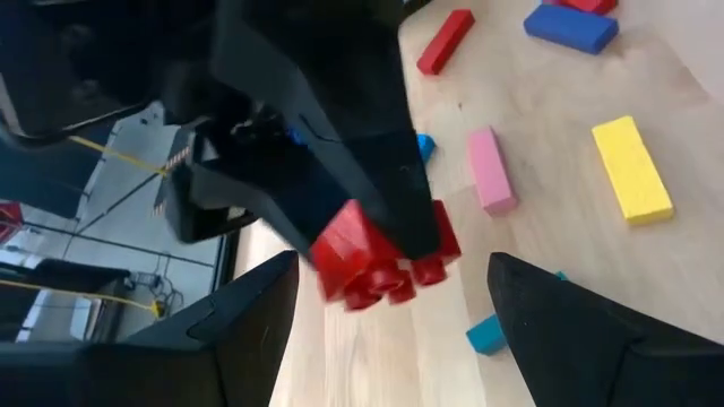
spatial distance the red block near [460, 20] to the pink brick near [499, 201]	22 cm
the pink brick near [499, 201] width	2 cm
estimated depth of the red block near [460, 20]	39 cm
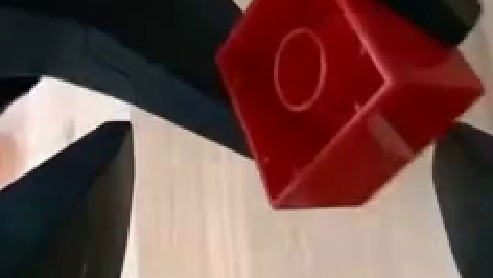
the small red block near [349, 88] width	3 cm
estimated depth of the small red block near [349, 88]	9 cm
